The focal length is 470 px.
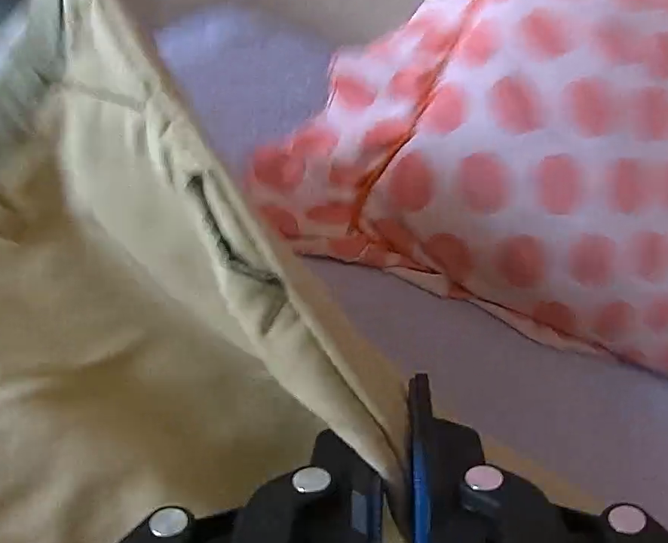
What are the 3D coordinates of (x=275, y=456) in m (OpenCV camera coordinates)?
(-0.019, 0.057, 0.135)

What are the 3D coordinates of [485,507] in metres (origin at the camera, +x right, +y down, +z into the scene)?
(0.024, 0.039, 0.067)

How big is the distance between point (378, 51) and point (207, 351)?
0.199 meters

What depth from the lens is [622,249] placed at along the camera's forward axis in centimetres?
21.6

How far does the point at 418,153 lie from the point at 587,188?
0.091m

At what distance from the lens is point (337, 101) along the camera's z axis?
26.5 cm

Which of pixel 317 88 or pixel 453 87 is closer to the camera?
pixel 453 87

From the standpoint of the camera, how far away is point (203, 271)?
0.156 m

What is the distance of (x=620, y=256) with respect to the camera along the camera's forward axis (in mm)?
217

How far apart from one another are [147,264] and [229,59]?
193 mm

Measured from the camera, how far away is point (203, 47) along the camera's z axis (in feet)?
0.952

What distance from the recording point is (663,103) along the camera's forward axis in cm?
19.2

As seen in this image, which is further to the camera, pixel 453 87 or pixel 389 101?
pixel 389 101

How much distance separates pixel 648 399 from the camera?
24.8 centimetres

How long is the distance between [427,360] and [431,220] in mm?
72

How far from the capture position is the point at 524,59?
0.203 metres

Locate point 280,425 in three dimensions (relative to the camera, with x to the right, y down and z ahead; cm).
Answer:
(-1.8, 4.9, 14.4)

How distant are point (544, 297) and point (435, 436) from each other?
0.571ft

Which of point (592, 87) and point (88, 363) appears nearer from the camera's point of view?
point (88, 363)

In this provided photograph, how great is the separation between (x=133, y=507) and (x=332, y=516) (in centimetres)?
7.2

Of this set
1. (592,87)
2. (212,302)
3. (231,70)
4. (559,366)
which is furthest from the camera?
(231,70)

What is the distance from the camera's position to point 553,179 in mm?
210

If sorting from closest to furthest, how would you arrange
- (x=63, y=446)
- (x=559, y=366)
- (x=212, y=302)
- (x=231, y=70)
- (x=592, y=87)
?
(x=63, y=446), (x=212, y=302), (x=592, y=87), (x=559, y=366), (x=231, y=70)
